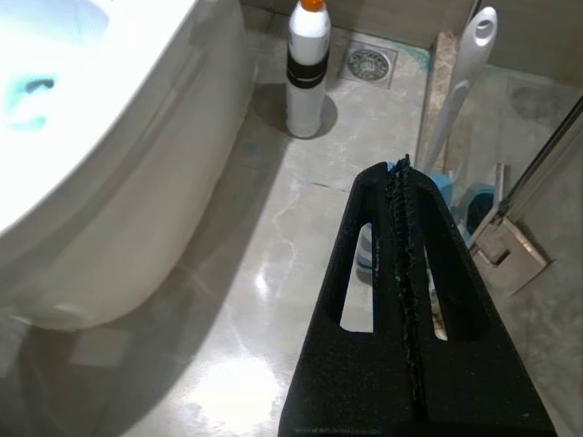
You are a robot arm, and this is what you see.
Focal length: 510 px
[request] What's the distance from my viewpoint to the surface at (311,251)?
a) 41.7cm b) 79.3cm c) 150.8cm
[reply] b
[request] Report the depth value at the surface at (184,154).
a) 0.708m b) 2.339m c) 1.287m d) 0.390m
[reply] a
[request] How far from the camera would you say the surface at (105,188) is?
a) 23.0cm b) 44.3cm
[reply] b
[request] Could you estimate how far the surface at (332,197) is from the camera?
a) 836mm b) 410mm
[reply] a
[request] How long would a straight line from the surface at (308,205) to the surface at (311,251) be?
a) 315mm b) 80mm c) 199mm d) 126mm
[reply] b
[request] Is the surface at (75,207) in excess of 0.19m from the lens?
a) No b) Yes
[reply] b
